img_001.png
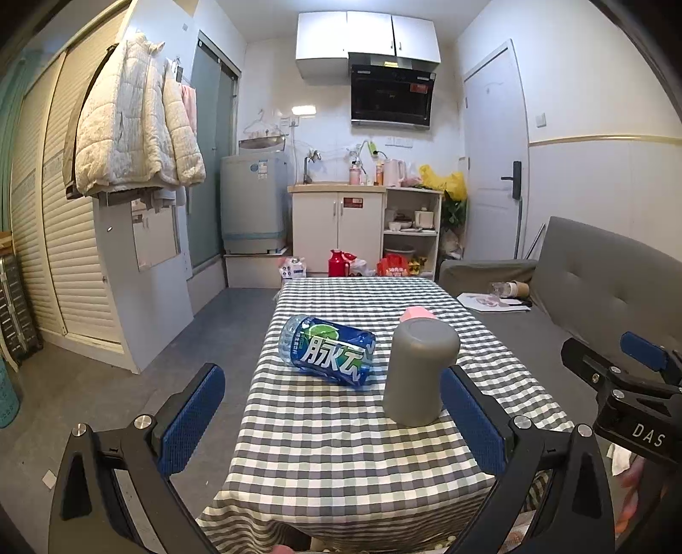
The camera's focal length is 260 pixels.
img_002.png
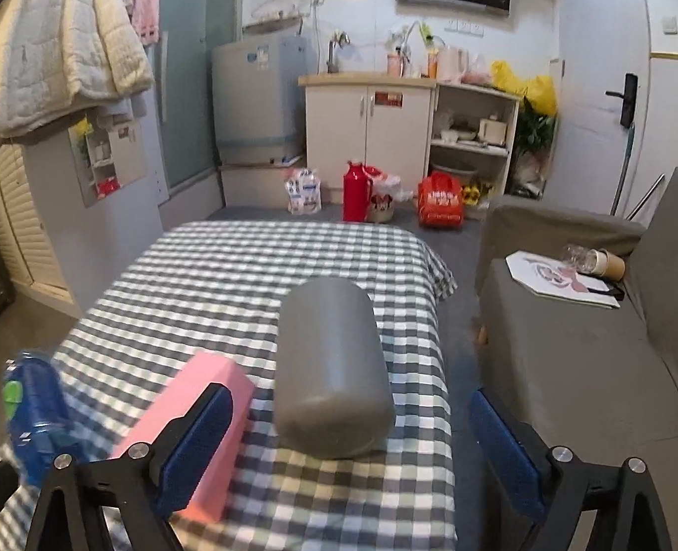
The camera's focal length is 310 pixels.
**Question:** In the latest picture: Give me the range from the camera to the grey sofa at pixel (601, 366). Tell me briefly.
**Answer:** I'd say 0.428 meters.

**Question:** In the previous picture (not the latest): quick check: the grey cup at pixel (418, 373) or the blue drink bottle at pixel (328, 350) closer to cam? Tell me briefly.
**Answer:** The grey cup.

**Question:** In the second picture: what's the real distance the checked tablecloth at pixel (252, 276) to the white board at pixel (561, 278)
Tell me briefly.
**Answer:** Around 0.760 meters, point to point.

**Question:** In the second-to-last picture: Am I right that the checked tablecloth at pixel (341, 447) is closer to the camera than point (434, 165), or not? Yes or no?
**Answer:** Yes

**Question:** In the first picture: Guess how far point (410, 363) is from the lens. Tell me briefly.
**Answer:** Roughly 0.225 meters.

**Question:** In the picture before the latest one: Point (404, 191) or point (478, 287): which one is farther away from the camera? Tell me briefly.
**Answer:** I'd go with point (404, 191).

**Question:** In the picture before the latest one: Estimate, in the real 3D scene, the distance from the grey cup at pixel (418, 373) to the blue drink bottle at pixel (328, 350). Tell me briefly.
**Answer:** That's roughly 0.111 meters.

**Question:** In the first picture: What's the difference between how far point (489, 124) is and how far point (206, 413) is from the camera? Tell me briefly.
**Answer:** Point (489, 124) is 1.352 meters farther back.

